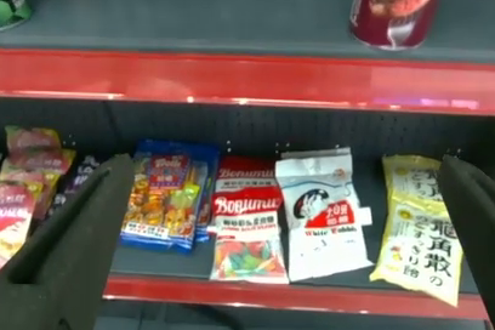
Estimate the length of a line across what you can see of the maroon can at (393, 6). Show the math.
Actual span ≈ 6.2 cm
Endpoints: (353, 6), (436, 6)
Span in the image = 436 - 353 = 83 px
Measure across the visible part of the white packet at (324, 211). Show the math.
Actual span ≈ 21.2 cm
Endpoints: (317, 156), (333, 273)
Span in the image = sqrt((333 - 317)^2 + (273 - 156)^2) = 118 px
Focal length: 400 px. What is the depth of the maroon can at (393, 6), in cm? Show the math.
Distance = focal length * actual span / span in the image = 400 * 6.2 / 83 = 29.9 cm
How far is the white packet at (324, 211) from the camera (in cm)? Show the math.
Distance = focal length * actual span / span in the image = 400 * 21.2 / 118 = 71.9 cm
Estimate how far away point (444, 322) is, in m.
1.00
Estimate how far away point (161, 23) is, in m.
0.36
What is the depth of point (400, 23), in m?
0.31
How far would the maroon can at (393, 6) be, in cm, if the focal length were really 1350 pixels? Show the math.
Distance = focal length * actual span / span in the image = 1350 * 6.2 / 83 = 100.8 cm
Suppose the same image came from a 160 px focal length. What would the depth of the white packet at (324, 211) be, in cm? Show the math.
Distance = focal length * actual span / span in the image = 160 * 21.2 / 118 = 28.7 cm
